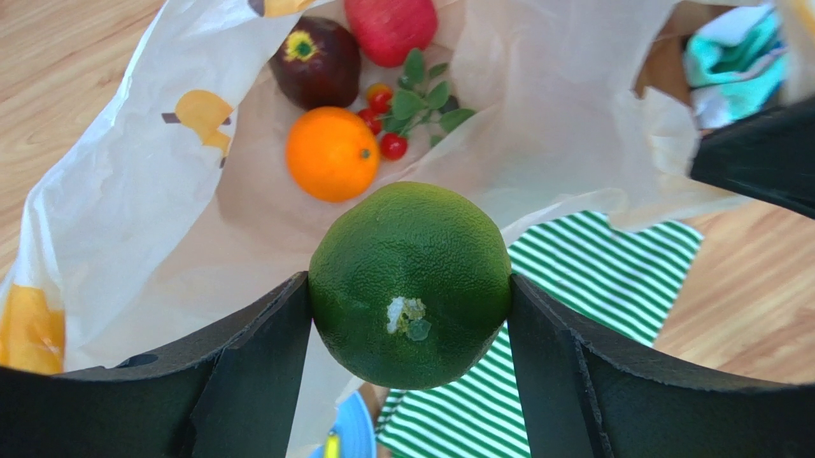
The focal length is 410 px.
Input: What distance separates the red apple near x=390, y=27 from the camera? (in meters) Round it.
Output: Approx. 0.32 meters
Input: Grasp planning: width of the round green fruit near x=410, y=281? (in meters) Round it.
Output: Approx. 0.06 meters
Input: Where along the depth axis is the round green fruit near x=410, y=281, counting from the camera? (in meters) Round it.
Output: Approx. 0.12 meters
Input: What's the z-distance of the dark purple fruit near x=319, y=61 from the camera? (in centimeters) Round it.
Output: Approx. 30 centimeters
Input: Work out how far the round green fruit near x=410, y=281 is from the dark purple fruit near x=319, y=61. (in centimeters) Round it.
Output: Approx. 24 centimeters
